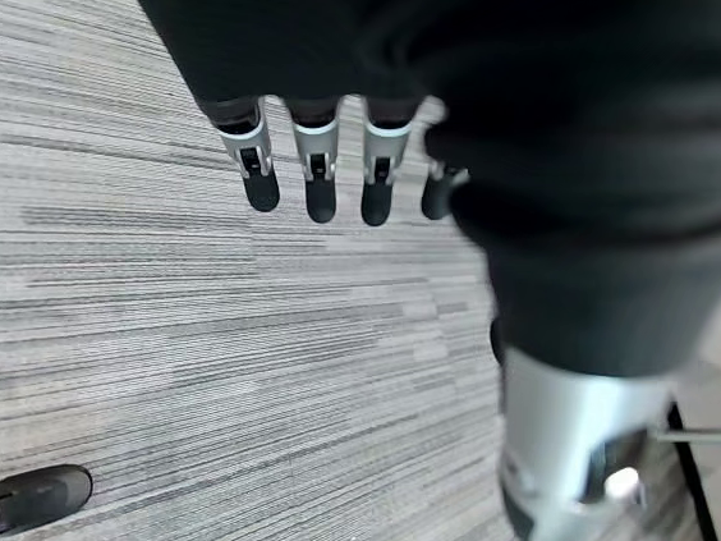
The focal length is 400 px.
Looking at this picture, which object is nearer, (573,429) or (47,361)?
(573,429)

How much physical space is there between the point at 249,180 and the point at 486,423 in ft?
2.961

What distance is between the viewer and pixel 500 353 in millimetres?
78

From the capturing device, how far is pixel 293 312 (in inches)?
28.40

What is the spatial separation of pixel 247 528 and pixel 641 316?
68.0 cm

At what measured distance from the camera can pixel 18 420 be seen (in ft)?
1.614

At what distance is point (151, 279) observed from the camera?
0.612 meters

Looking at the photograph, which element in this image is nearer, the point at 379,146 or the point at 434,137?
the point at 434,137

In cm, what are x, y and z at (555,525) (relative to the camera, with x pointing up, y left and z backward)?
(-5.0, -3.9, -7.6)

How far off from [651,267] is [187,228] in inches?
27.07

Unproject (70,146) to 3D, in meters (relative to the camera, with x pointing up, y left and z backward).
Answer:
(0.178, 0.415, -0.602)

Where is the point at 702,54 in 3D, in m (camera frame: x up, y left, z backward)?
(0.024, -0.038, -0.044)

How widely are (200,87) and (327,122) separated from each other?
0.187 ft

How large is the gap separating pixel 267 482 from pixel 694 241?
2.241 feet

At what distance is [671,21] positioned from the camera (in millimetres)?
43

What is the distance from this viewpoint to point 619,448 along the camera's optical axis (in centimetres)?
6.9

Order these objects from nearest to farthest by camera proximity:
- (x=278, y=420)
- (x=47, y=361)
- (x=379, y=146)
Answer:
(x=379, y=146) → (x=47, y=361) → (x=278, y=420)

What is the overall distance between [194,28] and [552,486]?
0.106m

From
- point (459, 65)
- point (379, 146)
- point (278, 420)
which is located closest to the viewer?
point (459, 65)

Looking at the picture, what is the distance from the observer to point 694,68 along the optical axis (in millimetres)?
45

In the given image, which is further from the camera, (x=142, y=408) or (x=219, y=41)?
(x=142, y=408)

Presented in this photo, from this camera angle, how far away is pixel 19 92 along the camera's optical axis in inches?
22.93

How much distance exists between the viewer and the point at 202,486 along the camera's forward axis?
0.573 meters
